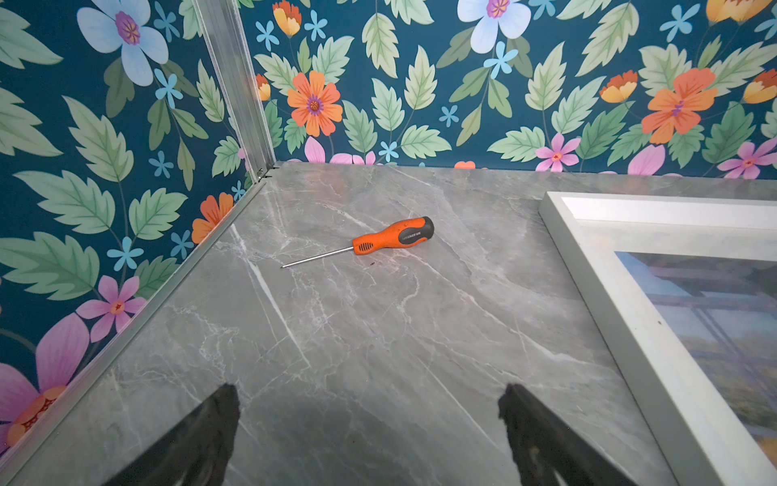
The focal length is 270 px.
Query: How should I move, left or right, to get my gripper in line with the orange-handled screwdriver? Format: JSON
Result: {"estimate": "right"}
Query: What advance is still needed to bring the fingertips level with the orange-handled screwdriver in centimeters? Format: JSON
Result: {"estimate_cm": 19.4}
